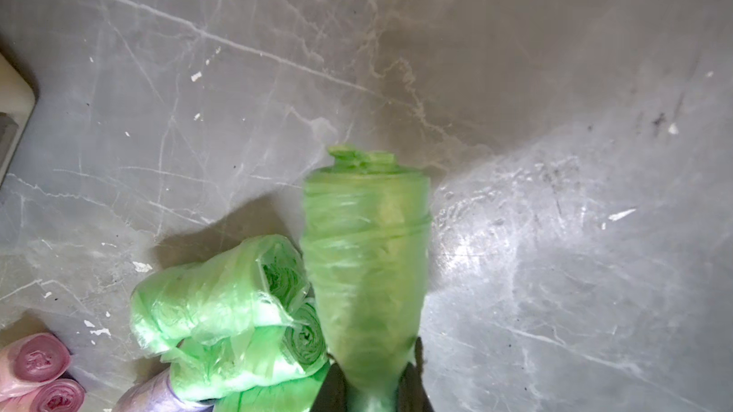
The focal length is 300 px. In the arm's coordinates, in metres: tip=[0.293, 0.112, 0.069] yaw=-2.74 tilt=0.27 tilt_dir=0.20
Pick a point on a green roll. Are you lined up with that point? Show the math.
Green roll: at (221, 297)
Spot straight below the gripper: (367, 379)
Offset right in the picture ≈ -0.078 m
Offset up in the picture ≈ -0.010 m, after correcting for the viewing angle (in raw pixels, the point is above the landing spot)
Picture right, in the arm's axes = (cos(yaw), sin(yaw)) = (cos(-2.74), sin(-2.74)) = (-0.920, -0.391)
Picture up, in the arm's axes = (-sin(yaw), cos(yaw)) = (0.391, -0.920)
Move = offset right × picture right + offset up × picture up = -0.078 × (-0.920, -0.391) + (-0.010) × (0.391, -0.920) = (0.068, 0.040) m
New position = tip + move = (0.293, 0.112) + (0.068, 0.040) = (0.361, 0.152) m
Length of the move = √(0.068² + 0.040²) = 0.079 m
Lined up (within 0.02 m)? 0.079 ≥ 0.02, so no
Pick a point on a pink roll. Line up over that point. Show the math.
Pink roll: at (32, 360)
Spot straight below the gripper: (367, 379)
Offset right in the picture ≈ -0.301 m
Offset up in the picture ≈ -0.130 m, after correcting for the viewing angle (in raw pixels, the point is above the landing spot)
Picture right, in the arm's axes = (cos(yaw), sin(yaw)) = (cos(-2.74), sin(-2.74)) = (-0.920, -0.391)
Picture up, in the arm's axes = (-sin(yaw), cos(yaw)) = (0.391, -0.920)
Move = offset right × picture right + offset up × picture up = -0.301 × (-0.920, -0.391) + (-0.130) × (0.391, -0.920) = (0.226, 0.237) m
New position = tip + move = (0.293, 0.112) + (0.226, 0.237) = (0.519, 0.349) m
Length of the move = √(0.226² + 0.237²) = 0.327 m
Already lined up (within 0.02 m)? 0.327 ≥ 0.02, so no
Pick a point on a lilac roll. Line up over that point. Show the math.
Lilac roll: at (149, 405)
Spot straight below the gripper: (367, 379)
Offset right in the picture ≈ -0.167 m
Offset up in the picture ≈ -0.122 m
Picture right, in the arm's axes = (cos(yaw), sin(yaw)) = (cos(-2.74), sin(-2.74)) = (-0.920, -0.391)
Picture up, in the arm's axes = (-sin(yaw), cos(yaw)) = (0.391, -0.920)
Move = offset right × picture right + offset up × picture up = -0.167 × (-0.920, -0.391) + (-0.122) × (0.391, -0.920) = (0.106, 0.178) m
New position = tip + move = (0.293, 0.112) + (0.106, 0.178) = (0.399, 0.290) m
Length of the move = √(0.106² + 0.178²) = 0.207 m
Already lined up (within 0.02 m)? 0.207 ≥ 0.02, so no
